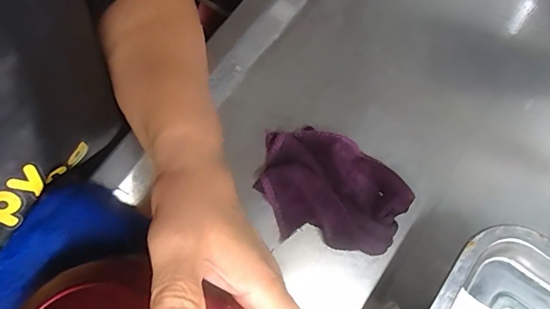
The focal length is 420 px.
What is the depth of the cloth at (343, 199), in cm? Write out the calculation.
Opposite edges: (260, 173), (406, 211)
True size ~ 11.6 cm
Apparent size = sqrt((406 - 260)**2 + (211 - 173)**2) = 151 px
Distance = focal length * true size / apparent size = 420 * 11.6 / 151 = 32.3 cm
